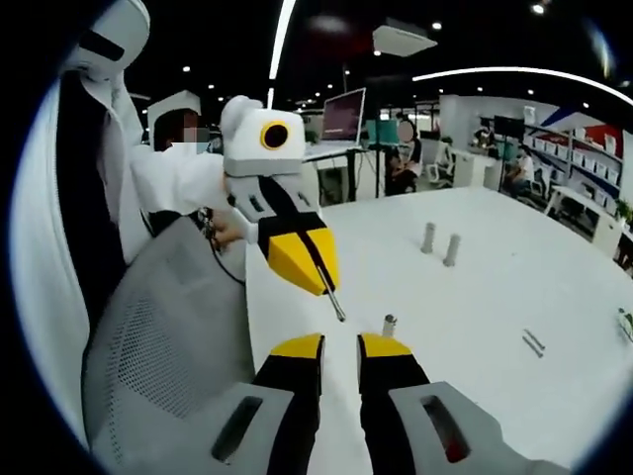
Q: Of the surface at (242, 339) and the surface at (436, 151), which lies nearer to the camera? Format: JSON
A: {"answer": "surface at (242, 339)"}
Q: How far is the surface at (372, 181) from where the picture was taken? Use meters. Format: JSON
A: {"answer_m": 2.236}
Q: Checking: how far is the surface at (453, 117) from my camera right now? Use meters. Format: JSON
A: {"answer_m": 4.251}
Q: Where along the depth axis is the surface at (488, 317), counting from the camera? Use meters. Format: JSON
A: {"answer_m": 0.243}
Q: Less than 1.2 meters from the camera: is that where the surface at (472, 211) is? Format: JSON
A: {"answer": true}
